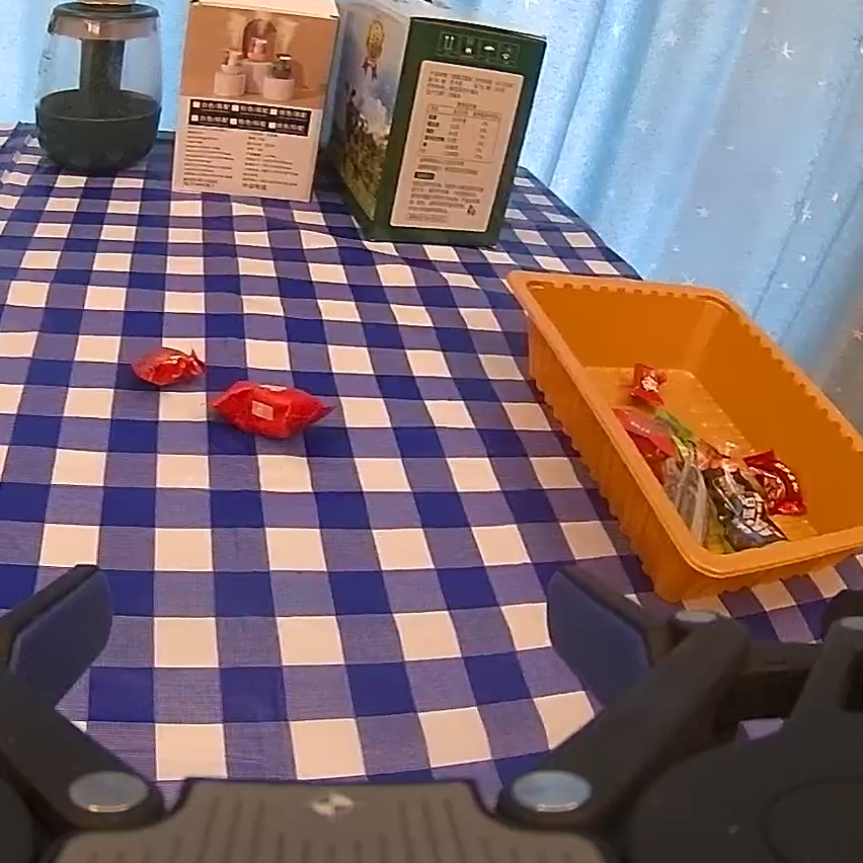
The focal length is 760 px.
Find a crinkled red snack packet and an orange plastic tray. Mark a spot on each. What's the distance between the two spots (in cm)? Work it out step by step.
Crinkled red snack packet: at (257, 406), depth ≈ 42.4 cm
Orange plastic tray: at (735, 388), depth ≈ 52.6 cm
Offset in the image plane ≈ 35.4 cm
Depth offset = 52.6 - 42.4 = 10.2 cm
Straight-line distance = √(offset in the image plane² + depth offset²) = √(35.4² + 10.2²) = 36.8 cm
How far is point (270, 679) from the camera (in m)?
0.311
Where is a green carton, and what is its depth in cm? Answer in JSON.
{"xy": [432, 91], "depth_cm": 57.9}
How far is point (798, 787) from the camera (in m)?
0.053
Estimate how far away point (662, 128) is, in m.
0.896
